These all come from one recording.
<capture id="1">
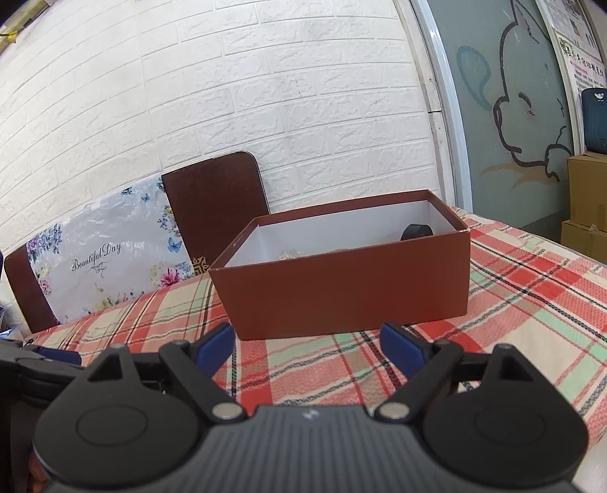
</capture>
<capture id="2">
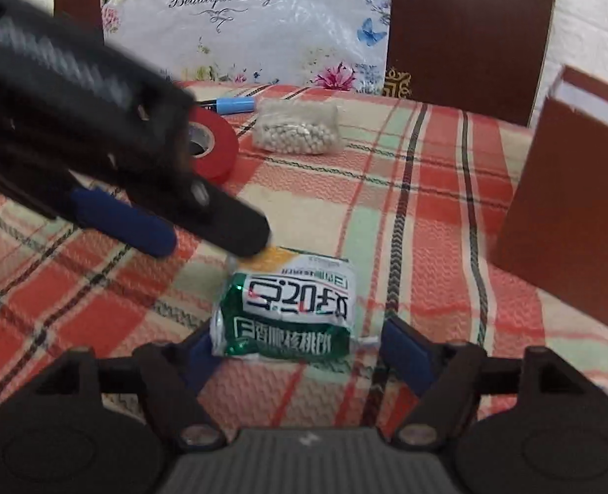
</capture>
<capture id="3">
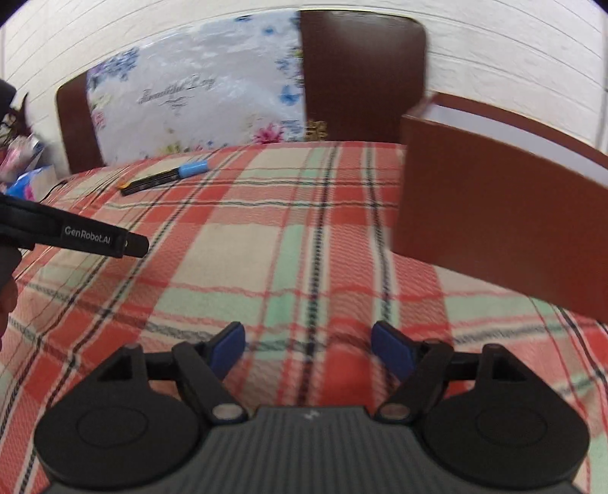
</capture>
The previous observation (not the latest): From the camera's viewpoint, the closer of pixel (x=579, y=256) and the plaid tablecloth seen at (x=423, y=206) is pixel (x=579, y=256).
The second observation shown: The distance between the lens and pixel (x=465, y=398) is 6.7 centimeters.
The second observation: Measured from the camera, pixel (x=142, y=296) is 18.0 centimeters away.
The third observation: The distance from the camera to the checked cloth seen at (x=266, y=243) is 22.7 centimeters.
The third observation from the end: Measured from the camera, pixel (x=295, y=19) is 48.3 centimeters away.
